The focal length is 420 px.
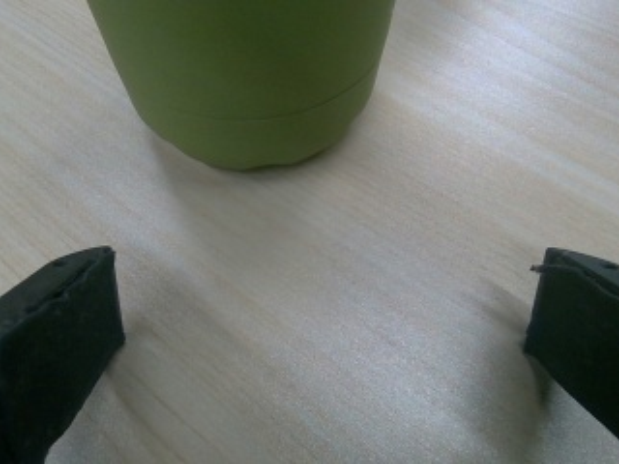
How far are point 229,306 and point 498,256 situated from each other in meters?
0.069

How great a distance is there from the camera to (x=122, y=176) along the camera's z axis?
4.51 inches

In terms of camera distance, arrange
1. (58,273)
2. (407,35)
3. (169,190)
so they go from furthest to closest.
(407,35) → (169,190) → (58,273)

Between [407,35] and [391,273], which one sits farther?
[407,35]

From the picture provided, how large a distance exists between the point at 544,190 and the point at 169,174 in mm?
104

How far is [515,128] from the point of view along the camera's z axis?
0.424ft

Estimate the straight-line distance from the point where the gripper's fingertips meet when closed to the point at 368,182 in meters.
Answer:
0.025

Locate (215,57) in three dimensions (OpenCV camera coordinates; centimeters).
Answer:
(-1.7, -3.2, 7.5)

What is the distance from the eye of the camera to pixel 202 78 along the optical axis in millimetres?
81

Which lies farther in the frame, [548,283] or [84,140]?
[84,140]

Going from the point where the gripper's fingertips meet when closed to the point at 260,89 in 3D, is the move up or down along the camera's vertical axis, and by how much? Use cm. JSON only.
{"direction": "up", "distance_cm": 3.5}

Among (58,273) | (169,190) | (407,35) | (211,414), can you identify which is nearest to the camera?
(58,273)

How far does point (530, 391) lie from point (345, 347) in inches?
1.64

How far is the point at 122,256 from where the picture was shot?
104 millimetres

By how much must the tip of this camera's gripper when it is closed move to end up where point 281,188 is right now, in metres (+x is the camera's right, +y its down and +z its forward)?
(-0.010, -0.018, 0.003)

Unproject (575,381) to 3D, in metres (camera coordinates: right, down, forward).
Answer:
(0.046, 0.026, 0.075)

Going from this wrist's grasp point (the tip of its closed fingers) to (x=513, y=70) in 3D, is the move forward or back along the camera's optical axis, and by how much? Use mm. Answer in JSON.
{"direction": "forward", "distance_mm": 28}

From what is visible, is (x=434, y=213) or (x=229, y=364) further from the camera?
(x=434, y=213)

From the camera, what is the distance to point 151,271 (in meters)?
0.102

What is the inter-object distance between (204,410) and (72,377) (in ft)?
0.104

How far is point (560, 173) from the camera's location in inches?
4.83

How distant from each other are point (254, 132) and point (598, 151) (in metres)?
0.101

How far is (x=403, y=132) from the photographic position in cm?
12.6

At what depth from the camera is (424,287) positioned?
10.5 centimetres

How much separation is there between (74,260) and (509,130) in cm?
12.1

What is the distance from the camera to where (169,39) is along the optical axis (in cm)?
7.3

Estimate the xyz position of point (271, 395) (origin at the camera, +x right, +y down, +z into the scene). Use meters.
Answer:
(-0.008, 0.036, 0.091)
